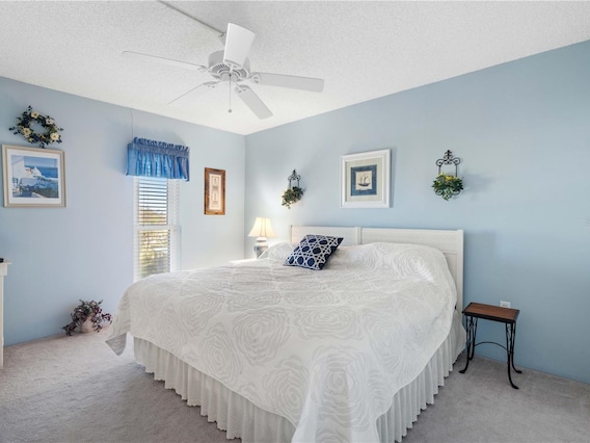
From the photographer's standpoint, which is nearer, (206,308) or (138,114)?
(206,308)

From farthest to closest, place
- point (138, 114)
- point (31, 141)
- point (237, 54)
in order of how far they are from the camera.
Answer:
point (138, 114) > point (31, 141) > point (237, 54)

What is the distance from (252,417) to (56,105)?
12.1 ft

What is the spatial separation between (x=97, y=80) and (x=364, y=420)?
11.9ft

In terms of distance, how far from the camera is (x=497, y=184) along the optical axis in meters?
2.95

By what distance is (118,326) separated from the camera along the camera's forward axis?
2.71 metres

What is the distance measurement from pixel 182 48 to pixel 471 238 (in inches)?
118

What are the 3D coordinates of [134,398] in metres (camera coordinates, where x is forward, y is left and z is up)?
(2.28, 1.12, -1.23)

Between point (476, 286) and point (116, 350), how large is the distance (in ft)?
10.6

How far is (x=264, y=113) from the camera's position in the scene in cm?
285

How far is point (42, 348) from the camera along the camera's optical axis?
3151 millimetres

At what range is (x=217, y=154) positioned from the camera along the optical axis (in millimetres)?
4989

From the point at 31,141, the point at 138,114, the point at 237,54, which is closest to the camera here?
the point at 237,54

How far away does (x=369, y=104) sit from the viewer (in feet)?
12.5

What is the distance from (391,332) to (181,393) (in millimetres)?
1514

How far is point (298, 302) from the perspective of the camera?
200cm

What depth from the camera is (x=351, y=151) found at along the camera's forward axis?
400 centimetres

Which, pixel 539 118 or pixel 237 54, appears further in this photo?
pixel 539 118

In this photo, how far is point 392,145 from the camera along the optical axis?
11.9 feet

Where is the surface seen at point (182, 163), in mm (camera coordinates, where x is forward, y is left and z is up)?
(4477, 1537, 786)

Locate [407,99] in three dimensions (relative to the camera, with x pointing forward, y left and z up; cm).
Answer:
(350, -119, 129)

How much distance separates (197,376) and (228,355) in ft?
1.62

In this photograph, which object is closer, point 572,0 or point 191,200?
point 572,0
